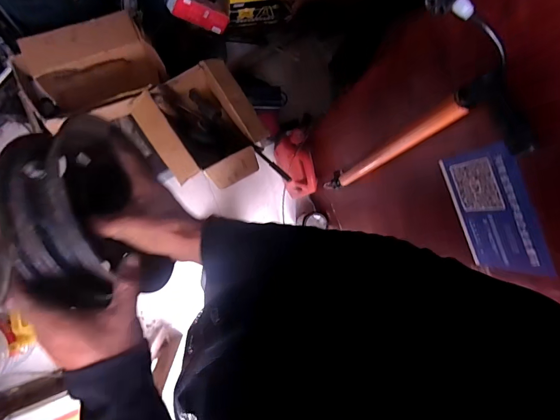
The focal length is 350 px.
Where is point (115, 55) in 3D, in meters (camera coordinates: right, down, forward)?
(-0.510, -0.477, 1.074)

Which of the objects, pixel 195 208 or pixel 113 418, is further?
pixel 195 208

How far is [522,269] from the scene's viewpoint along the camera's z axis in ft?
1.75

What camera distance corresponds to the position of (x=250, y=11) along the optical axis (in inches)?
54.98

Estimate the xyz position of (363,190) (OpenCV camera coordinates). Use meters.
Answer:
(0.246, -0.059, 1.024)

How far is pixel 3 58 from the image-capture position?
3.865 ft

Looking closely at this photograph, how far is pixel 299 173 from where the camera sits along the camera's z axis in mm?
1294

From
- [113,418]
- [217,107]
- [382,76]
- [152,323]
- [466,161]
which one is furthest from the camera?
[152,323]

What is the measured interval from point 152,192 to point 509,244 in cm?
52.4

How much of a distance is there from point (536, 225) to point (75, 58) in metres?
1.22

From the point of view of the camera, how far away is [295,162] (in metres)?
1.29

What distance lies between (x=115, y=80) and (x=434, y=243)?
3.850ft

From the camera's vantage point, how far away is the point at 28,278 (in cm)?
32.8

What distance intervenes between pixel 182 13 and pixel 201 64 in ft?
1.10

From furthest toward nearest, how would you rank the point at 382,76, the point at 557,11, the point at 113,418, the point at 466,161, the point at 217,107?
the point at 217,107, the point at 382,76, the point at 466,161, the point at 557,11, the point at 113,418

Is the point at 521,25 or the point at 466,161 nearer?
the point at 521,25

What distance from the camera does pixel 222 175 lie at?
44.99 inches

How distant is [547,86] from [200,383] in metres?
0.59

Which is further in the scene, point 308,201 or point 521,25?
point 308,201

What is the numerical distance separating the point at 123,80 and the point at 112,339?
118.4 centimetres

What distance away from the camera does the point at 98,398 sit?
309 mm

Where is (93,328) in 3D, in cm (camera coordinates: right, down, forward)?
(-16.8, 10.7, 31.3)

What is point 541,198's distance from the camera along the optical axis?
450 millimetres
